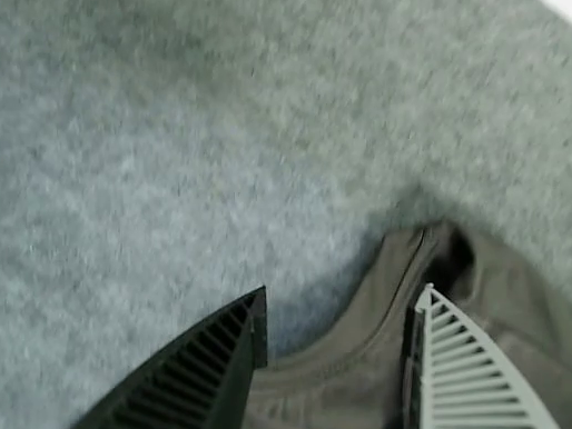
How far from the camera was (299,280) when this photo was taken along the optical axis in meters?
0.24

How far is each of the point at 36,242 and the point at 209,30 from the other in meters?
0.13

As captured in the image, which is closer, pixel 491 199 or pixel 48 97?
pixel 48 97

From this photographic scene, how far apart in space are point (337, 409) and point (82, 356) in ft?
0.39

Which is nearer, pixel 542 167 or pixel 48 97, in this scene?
pixel 48 97

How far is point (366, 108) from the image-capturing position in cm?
25.7

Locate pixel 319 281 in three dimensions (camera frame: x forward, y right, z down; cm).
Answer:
(24.1, 1.6, 3.2)

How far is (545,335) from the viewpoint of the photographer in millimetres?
255

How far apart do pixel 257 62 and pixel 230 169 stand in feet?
0.18

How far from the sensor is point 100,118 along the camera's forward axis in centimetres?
23.5

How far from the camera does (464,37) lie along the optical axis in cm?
27.2

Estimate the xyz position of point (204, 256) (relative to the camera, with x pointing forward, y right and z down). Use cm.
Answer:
(23.4, -3.8, 1.9)

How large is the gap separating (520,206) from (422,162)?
2.29 inches

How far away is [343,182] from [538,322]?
124mm

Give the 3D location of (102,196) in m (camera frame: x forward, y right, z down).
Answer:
(0.230, -0.083, -0.008)

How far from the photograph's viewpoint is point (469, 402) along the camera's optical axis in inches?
3.35

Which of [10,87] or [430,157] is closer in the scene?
[10,87]

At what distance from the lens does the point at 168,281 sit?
0.754ft

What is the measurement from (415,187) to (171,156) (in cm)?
12.2

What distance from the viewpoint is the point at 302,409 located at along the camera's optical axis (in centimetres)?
23.1

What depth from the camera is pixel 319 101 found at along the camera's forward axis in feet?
0.83
